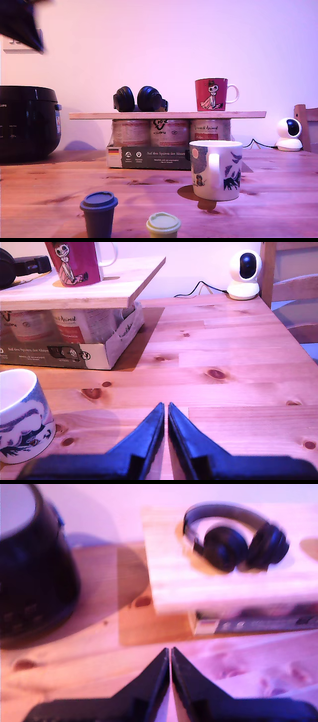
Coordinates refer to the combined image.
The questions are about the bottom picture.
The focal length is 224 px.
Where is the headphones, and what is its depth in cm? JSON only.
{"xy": [235, 539], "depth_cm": 33.1}
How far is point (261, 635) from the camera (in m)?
0.460
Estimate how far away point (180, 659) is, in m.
0.113
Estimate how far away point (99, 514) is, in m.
0.560
